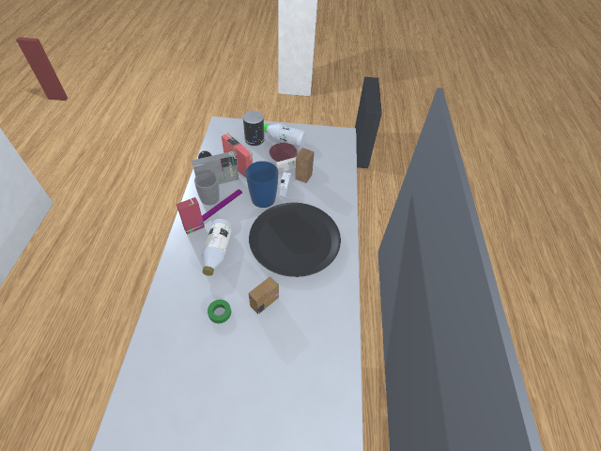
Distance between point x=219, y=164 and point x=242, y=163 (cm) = 8
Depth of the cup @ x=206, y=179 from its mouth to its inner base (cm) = 8
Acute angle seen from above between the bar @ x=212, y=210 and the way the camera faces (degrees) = 38
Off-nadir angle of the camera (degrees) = 38
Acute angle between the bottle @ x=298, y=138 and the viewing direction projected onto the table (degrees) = 70
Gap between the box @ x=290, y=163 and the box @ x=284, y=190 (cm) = 4
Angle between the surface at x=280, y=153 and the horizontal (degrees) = 1
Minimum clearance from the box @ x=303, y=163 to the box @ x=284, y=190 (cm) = 2
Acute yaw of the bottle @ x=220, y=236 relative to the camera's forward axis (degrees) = 4
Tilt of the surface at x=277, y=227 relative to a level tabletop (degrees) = 0
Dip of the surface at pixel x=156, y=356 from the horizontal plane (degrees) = 0
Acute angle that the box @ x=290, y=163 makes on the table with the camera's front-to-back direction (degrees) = 63
